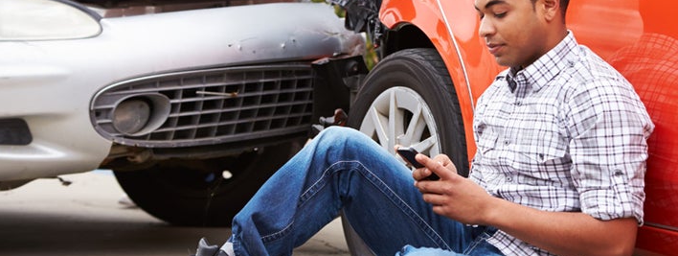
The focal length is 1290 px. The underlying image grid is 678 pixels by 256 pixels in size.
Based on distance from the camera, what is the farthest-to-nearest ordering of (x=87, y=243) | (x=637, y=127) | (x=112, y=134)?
(x=87, y=243) > (x=112, y=134) > (x=637, y=127)

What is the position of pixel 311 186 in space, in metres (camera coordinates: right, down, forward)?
(-0.06, 0.14, 3.00)

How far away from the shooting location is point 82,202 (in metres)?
6.29

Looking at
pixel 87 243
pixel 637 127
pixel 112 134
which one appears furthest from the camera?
pixel 87 243

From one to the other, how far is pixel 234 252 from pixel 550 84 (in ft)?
2.66

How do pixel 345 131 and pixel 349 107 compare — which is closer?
pixel 345 131

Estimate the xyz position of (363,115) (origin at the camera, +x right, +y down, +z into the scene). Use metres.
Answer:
(0.07, -0.04, 3.89)

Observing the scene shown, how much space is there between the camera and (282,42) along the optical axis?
178 inches

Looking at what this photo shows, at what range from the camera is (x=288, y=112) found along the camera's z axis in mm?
4575

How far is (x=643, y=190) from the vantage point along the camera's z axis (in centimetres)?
264

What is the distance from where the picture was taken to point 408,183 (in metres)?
3.00

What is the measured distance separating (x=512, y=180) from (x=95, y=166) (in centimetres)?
188

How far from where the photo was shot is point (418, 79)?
3625 mm

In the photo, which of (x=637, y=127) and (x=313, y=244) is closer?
(x=637, y=127)

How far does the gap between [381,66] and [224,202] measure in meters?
1.60

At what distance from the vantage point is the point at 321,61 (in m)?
4.49

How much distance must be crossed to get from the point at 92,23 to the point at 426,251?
76.7 inches

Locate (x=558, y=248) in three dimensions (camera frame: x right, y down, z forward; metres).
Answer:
(0.45, 0.25, 2.64)

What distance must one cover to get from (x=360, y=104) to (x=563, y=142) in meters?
1.26

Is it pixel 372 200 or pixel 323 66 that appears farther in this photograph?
pixel 323 66

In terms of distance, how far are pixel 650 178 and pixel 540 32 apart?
403mm

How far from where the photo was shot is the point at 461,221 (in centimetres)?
272

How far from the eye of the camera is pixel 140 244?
494 cm
